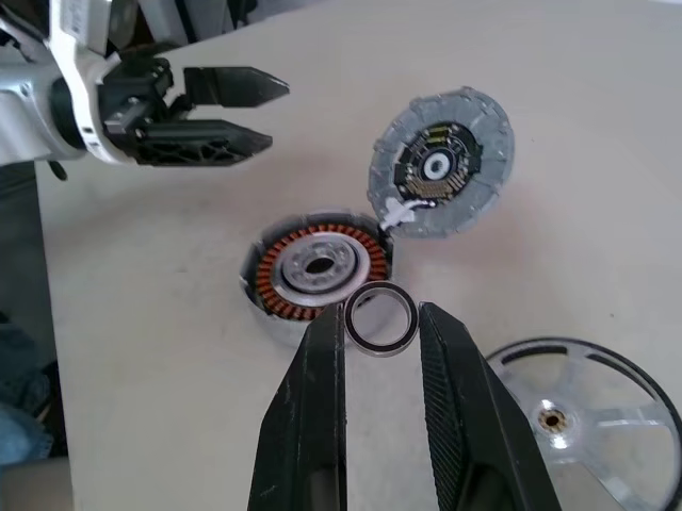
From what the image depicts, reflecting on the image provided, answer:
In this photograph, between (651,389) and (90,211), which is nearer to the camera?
(651,389)

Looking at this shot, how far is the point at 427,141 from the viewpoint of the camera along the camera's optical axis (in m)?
0.233

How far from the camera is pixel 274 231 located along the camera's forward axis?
0.839ft

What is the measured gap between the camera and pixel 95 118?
23.1 cm

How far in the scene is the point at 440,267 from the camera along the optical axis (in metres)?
0.244

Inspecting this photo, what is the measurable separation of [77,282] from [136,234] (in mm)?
53

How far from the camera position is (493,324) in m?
0.212

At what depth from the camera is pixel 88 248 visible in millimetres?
312

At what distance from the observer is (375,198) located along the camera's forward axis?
0.246 m

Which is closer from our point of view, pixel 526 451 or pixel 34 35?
pixel 526 451

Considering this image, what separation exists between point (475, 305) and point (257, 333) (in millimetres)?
119

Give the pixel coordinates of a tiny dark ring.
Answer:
[379, 318]

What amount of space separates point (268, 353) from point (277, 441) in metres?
0.163

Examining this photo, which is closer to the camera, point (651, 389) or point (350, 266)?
point (651, 389)

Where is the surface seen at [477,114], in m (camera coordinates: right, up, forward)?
(0.073, 0.071, 0.215)

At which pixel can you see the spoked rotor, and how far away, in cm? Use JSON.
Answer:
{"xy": [565, 405], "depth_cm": 15.3}

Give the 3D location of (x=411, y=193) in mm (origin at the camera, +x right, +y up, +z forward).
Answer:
(42, 33, 234)

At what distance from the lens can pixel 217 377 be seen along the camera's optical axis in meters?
0.216

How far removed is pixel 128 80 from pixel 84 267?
140mm
